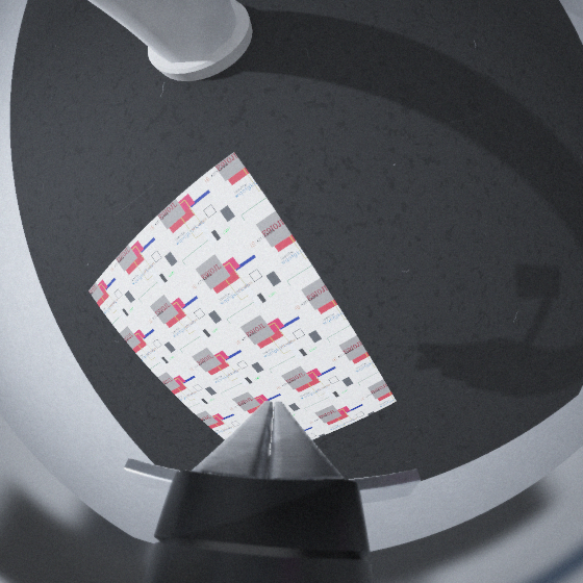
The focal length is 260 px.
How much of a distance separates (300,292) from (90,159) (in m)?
0.243

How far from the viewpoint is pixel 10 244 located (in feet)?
2.906

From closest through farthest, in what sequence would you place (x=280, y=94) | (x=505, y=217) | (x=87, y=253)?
(x=280, y=94) < (x=505, y=217) < (x=87, y=253)

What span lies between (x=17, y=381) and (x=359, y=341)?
2.892m

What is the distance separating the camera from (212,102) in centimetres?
16.4

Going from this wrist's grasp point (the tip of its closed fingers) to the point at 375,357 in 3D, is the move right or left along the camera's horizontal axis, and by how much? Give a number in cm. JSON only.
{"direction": "right", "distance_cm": 9.1}

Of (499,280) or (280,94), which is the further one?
(499,280)

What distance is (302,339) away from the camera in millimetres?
234

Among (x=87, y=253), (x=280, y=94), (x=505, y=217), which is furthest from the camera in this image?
(x=87, y=253)

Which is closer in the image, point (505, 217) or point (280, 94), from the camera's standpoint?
point (280, 94)

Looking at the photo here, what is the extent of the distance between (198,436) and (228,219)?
0.275 metres

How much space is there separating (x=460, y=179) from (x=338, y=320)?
6.68 inches

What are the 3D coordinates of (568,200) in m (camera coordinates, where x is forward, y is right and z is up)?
(0.171, 0.340, 0.112)

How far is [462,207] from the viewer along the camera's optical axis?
18.8 cm

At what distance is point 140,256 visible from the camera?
0.209 meters

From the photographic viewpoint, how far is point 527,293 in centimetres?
21.4

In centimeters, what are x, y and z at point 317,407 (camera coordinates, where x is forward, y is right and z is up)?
(26.3, 2.8, -12.7)

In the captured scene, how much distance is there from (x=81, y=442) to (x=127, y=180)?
8.473 feet

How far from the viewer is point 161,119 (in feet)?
0.548

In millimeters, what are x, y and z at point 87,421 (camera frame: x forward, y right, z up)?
(1337, -1509, -961)

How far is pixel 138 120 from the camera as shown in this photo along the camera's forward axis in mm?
166

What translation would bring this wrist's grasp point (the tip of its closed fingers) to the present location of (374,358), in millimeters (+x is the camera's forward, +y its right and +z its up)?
(122, 90, -10)

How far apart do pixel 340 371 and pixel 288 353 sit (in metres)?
0.056

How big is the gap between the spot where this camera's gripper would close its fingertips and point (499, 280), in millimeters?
252

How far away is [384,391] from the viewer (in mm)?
256
